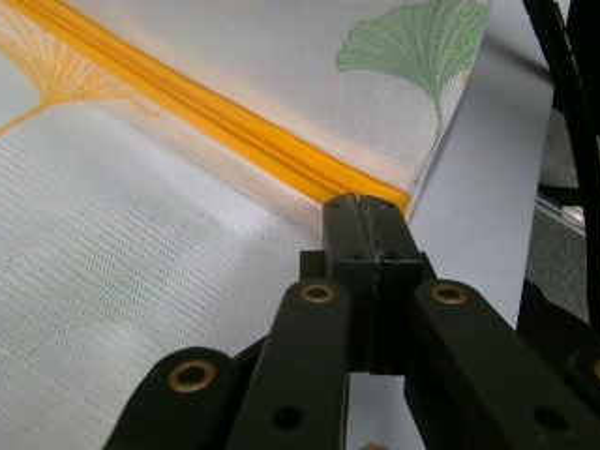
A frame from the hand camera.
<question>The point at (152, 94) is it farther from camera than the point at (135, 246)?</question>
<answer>yep</answer>
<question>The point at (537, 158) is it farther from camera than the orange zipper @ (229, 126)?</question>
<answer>yep</answer>
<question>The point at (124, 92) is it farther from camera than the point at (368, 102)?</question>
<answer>nope</answer>
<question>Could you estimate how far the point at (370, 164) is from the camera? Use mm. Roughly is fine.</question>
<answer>125mm or so.</answer>
